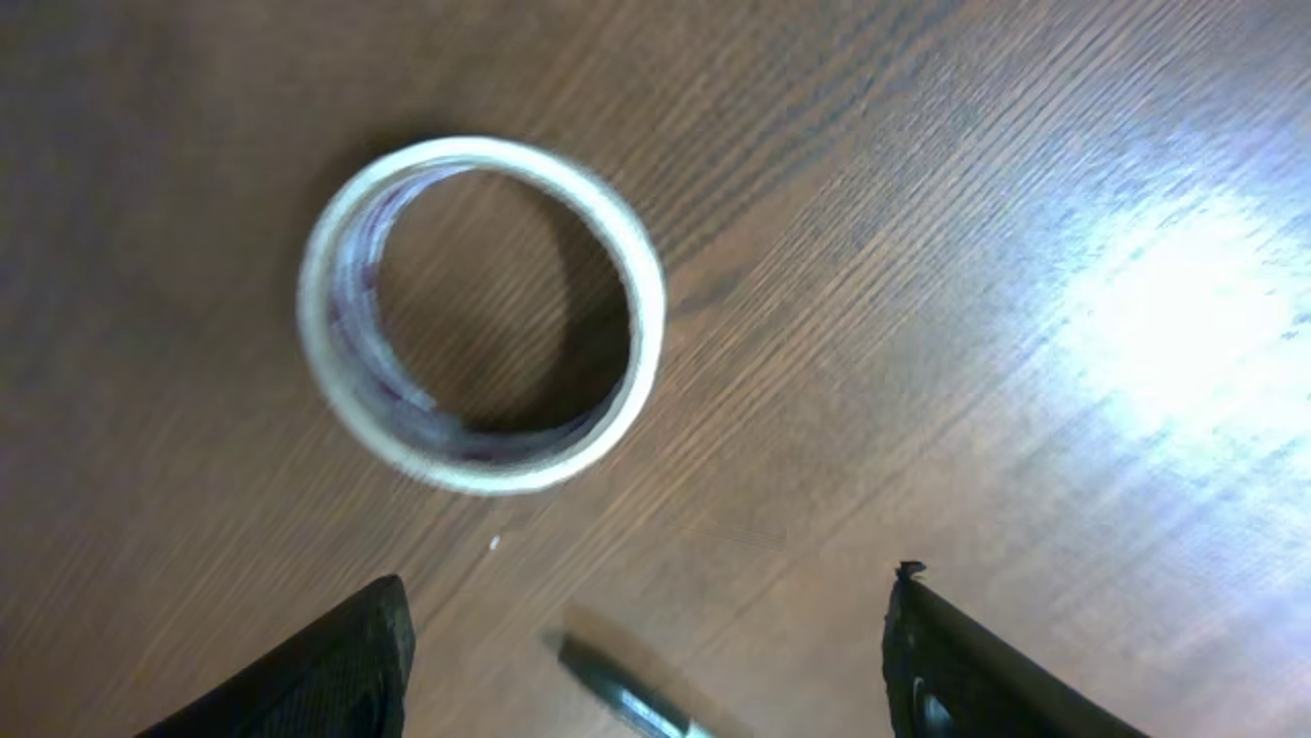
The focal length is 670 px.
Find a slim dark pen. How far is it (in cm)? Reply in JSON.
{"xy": [636, 700], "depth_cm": 22.5}
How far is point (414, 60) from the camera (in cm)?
16.9
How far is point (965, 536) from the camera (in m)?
0.202
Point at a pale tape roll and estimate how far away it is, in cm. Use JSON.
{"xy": [461, 460], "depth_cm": 18.1}
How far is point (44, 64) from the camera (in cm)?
17.4
